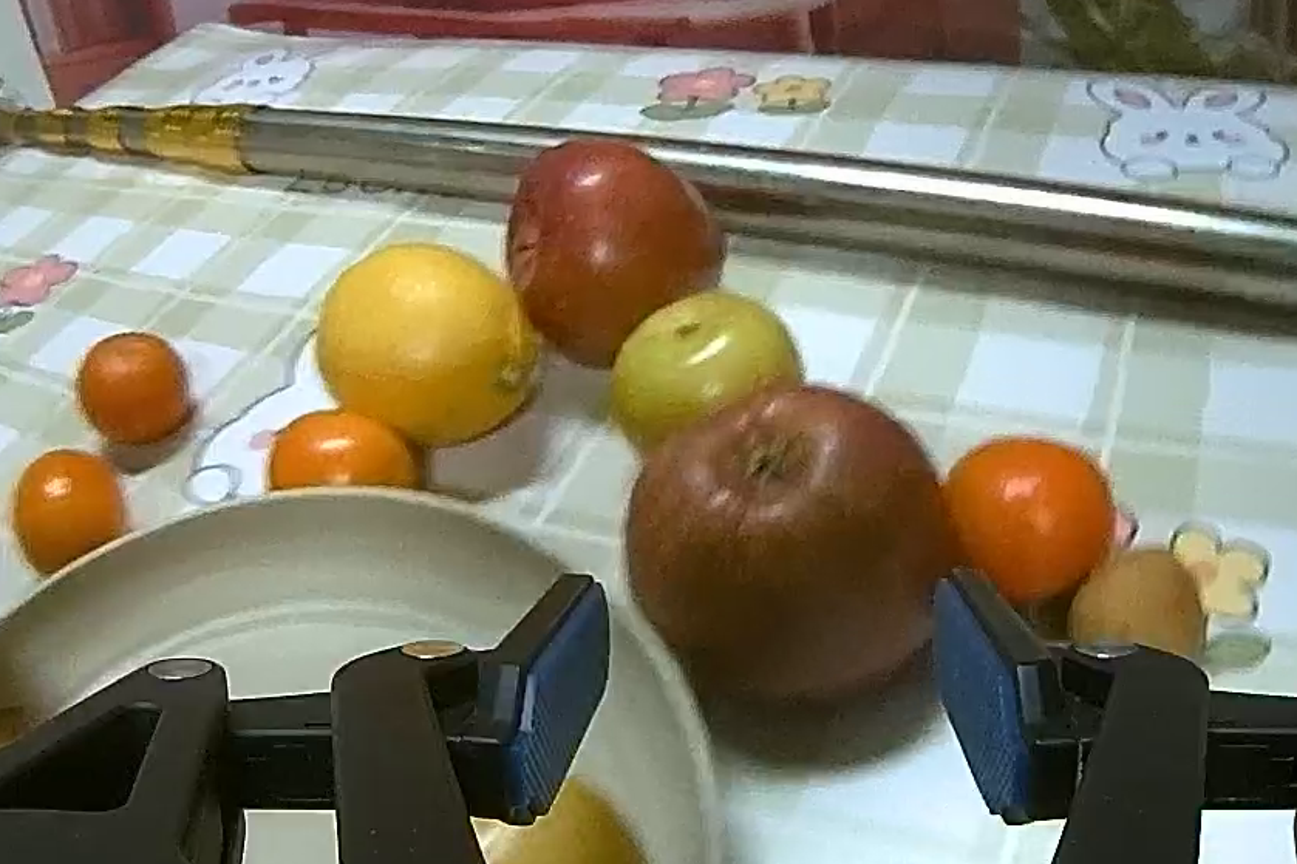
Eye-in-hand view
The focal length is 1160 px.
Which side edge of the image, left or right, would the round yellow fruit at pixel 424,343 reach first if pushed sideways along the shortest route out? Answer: left
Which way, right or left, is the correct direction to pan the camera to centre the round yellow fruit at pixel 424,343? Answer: left
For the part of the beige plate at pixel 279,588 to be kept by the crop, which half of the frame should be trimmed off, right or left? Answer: right
